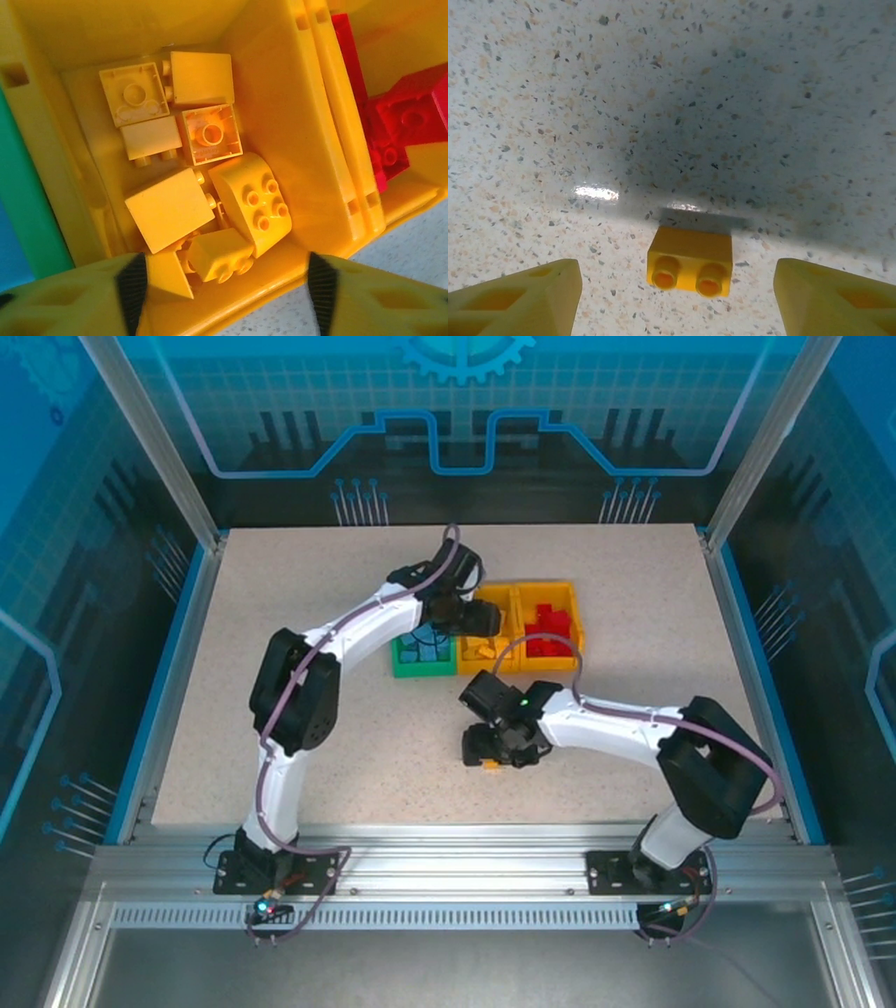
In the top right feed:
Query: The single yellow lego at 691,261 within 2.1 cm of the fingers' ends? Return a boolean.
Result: true
